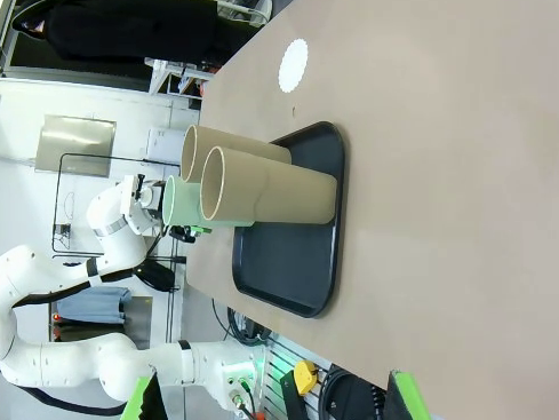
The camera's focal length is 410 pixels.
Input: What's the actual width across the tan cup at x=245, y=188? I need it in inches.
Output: 2.8 inches
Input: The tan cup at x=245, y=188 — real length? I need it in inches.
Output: 6.6 inches
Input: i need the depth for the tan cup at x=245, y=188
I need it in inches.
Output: 17.5 inches
